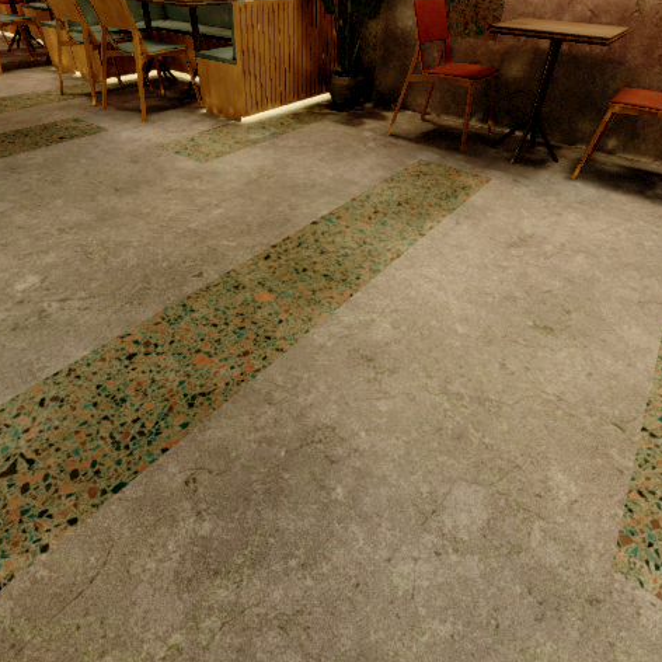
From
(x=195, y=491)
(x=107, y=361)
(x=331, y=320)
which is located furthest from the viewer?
(x=331, y=320)

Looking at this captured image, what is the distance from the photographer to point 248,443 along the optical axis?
4.09 feet

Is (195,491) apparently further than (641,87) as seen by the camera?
No

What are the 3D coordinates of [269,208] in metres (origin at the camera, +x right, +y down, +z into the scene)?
(-0.32, -0.65, 2.30)

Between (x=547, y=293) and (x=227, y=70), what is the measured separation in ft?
9.22

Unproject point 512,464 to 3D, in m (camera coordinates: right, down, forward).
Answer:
(0.48, 0.35, 1.24)

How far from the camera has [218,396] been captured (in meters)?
1.36

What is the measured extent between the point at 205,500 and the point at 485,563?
2.17 feet

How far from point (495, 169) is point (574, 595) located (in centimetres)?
248

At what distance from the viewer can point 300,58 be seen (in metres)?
3.55

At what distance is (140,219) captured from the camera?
2.15m

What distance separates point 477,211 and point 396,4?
2.22 metres

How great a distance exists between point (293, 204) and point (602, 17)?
7.77 ft

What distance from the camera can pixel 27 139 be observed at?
2929 mm

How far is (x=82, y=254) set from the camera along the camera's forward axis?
6.24ft

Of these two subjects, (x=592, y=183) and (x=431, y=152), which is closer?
(x=592, y=183)

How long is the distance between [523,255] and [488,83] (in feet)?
6.69

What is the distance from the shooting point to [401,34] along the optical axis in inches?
137

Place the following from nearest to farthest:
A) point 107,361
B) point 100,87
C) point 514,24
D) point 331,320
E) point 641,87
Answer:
point 107,361 < point 331,320 < point 514,24 < point 641,87 < point 100,87

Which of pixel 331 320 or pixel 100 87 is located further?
pixel 100 87

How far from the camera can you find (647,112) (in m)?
2.46

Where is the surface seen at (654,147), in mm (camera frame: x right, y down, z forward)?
(2165, -1239, 2959)

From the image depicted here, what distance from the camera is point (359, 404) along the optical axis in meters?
1.36
